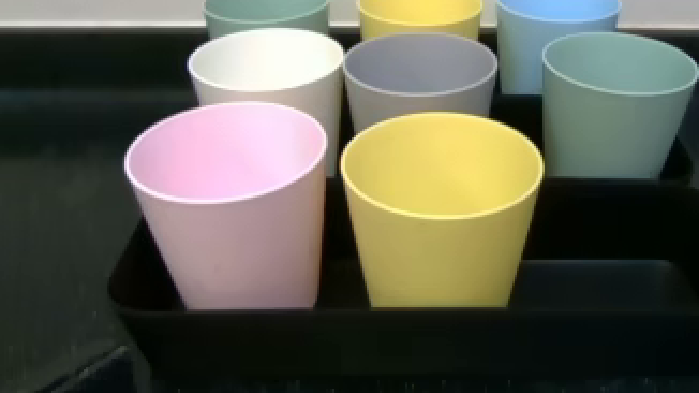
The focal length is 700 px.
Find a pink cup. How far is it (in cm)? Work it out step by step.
Pixel: (224, 162)
Endpoints: (226, 104), (226, 308)
Size in the image = 308 - 104 = 204 px
Physical size ~ 8.3 cm
Distance from the camera = focal length * physical size / size in the image = 700 * 8.3 / 204 = 28.5 cm
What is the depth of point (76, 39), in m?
0.468
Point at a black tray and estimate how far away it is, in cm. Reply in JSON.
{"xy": [644, 286], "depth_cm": 33.7}
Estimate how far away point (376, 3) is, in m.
0.426
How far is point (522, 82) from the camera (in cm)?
42.0
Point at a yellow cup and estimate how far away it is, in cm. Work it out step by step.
Pixel: (442, 170)
Endpoints: (442, 112), (442, 306)
Size in the image = 306 - 112 = 194 px
Physical size ~ 8.0 cm
Distance from the camera = focal length * physical size / size in the image = 700 * 8.0 / 194 = 28.9 cm
